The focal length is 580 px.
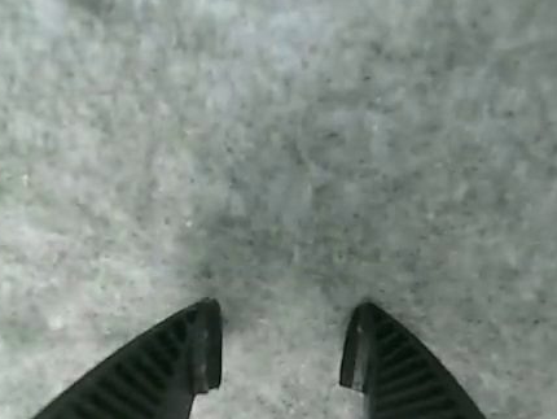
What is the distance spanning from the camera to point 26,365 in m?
0.159

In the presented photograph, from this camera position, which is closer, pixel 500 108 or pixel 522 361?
pixel 500 108

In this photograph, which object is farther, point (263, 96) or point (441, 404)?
point (263, 96)

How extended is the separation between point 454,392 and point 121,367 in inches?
2.35

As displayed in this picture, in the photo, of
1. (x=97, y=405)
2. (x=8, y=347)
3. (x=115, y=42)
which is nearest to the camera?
(x=97, y=405)

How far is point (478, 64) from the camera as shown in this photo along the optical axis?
0.444 feet

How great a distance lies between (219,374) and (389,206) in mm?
58

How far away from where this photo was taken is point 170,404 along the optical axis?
0.338ft

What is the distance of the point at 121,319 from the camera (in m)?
0.154

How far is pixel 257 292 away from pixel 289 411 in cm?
3.8

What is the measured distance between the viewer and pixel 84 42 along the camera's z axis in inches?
5.21

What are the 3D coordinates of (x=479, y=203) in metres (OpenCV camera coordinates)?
(0.050, -0.002, 0.146)

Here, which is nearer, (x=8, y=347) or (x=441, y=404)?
(x=441, y=404)

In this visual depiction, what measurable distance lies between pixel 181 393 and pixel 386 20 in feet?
0.297

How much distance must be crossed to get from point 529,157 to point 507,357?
55mm

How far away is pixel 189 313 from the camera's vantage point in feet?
0.417

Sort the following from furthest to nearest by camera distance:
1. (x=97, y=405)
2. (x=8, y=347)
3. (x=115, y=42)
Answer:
(x=8, y=347) > (x=115, y=42) > (x=97, y=405)

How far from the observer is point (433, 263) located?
5.94 inches

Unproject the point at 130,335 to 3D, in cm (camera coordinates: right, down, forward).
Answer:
(-4.0, 3.4, 15.6)

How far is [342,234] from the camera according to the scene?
0.148m

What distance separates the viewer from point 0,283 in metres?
0.151

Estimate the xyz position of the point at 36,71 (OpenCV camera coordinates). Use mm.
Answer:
(-56, -32, 134)

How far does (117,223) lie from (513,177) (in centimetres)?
9.8
